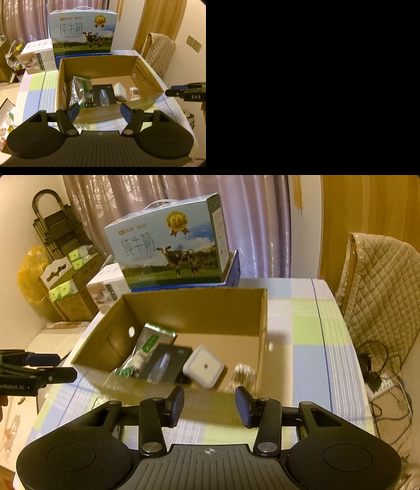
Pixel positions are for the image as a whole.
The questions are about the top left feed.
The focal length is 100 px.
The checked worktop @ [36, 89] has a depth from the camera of 15 in.
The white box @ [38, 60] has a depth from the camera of 15 in.
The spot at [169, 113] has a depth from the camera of 14 in.
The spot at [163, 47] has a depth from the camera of 27 in.
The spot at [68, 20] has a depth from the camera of 12 in.
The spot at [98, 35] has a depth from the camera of 15 in.
